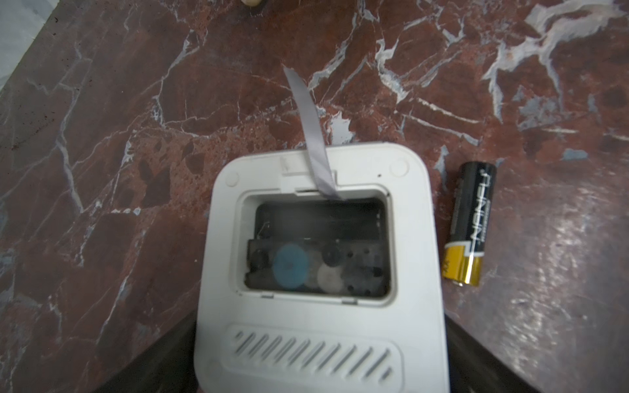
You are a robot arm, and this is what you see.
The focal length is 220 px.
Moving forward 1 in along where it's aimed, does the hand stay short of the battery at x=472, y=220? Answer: no
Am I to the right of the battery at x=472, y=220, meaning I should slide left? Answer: no
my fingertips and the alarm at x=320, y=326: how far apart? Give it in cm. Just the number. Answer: 2.8
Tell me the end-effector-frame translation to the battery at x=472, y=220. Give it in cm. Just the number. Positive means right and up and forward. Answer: 6.5, 3.8, 1.4
